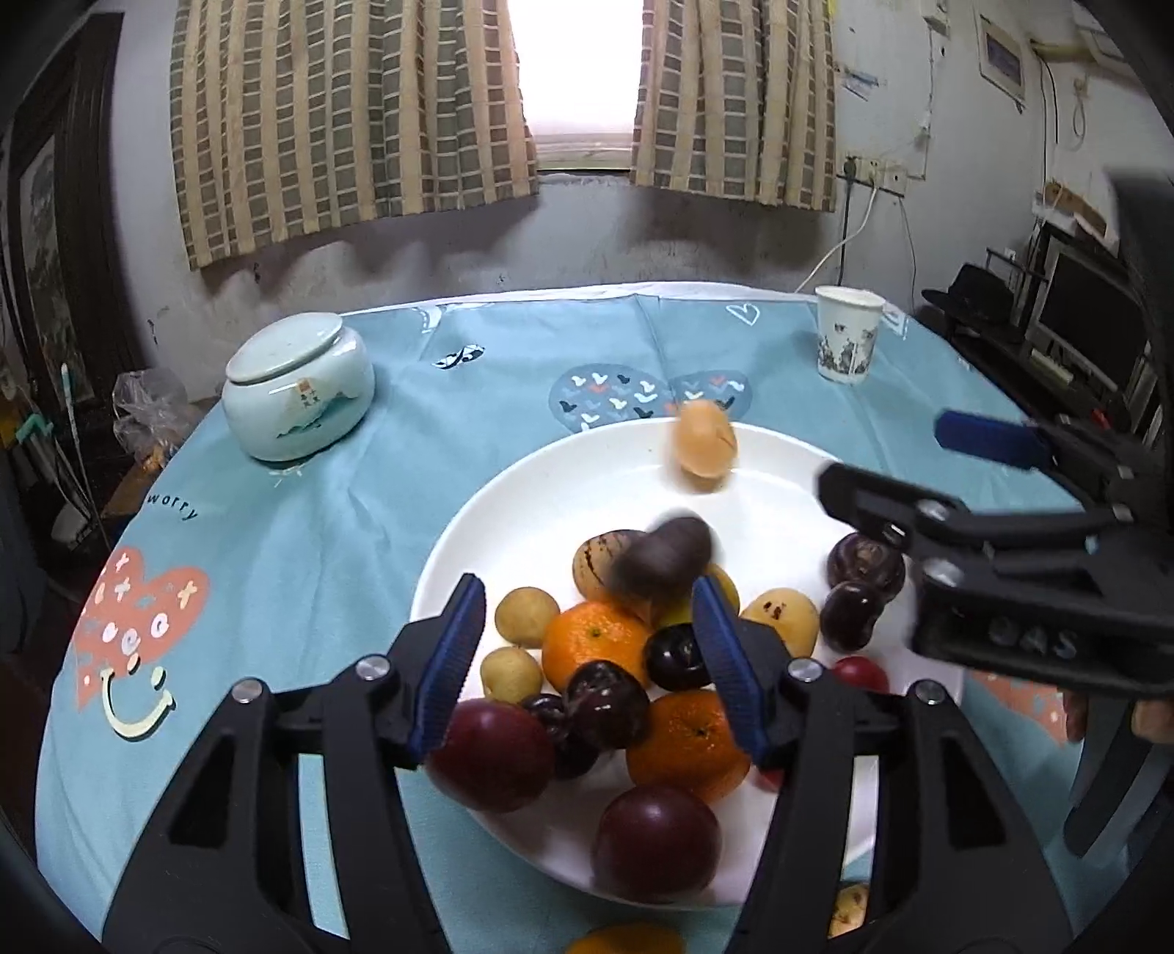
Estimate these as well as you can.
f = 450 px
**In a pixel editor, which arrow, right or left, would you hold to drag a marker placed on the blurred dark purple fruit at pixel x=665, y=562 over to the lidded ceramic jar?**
left

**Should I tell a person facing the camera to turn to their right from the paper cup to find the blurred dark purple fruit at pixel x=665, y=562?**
yes

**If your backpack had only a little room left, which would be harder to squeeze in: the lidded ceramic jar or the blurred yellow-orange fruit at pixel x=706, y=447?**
the lidded ceramic jar

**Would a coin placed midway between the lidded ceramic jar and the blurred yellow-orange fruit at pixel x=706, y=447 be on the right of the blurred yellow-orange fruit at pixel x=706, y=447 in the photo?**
no

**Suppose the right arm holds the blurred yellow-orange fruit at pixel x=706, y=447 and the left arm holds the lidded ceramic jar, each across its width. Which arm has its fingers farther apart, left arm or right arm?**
left arm

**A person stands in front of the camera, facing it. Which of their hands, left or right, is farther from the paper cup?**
right

